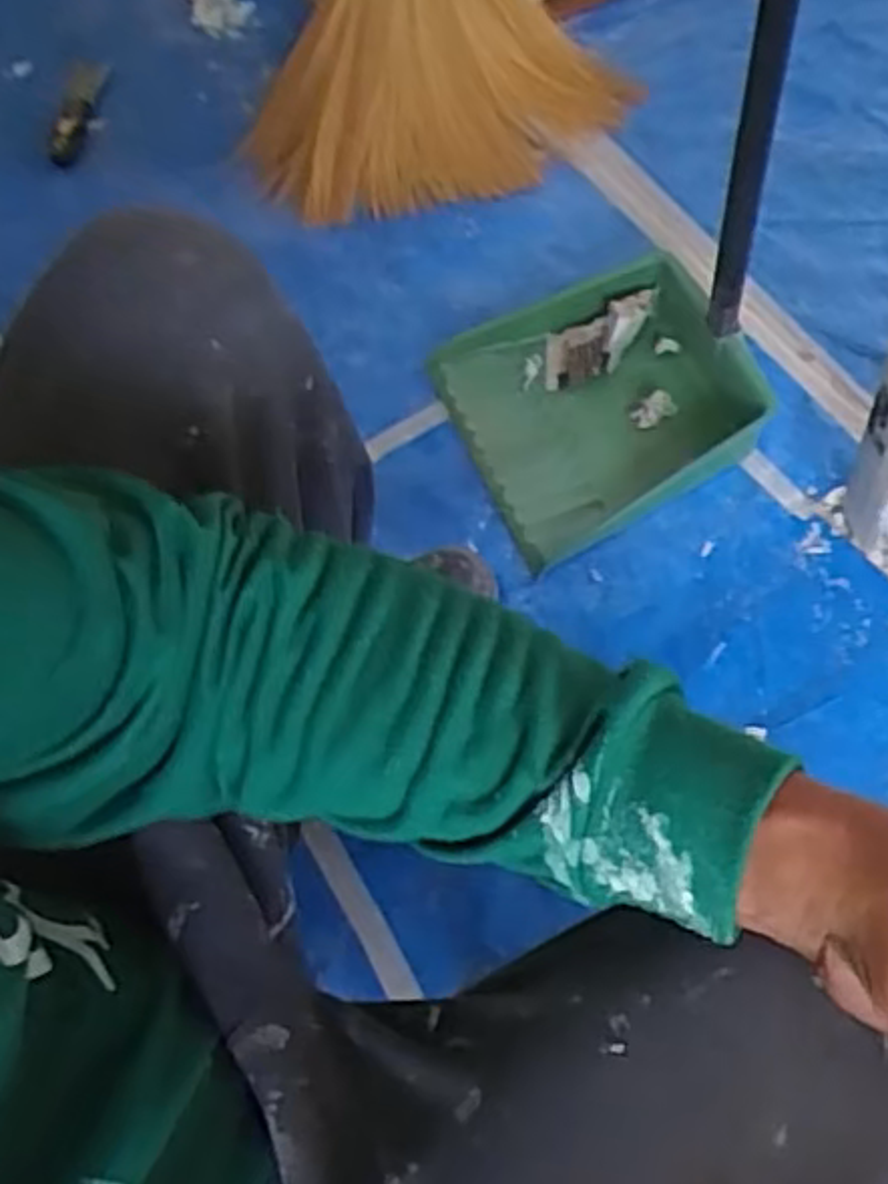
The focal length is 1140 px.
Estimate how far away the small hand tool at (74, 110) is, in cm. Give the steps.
Opposite edges: (96, 64), (57, 167)
Actual size across the view ≈ 13.0 cm
Size in the image = sqrt((96 - 57)^2 + (167 - 64)^2) = 110 px
Depth = focal length * actual size / size in the image = 1140 * 13.0 / 110 = 134.7 cm
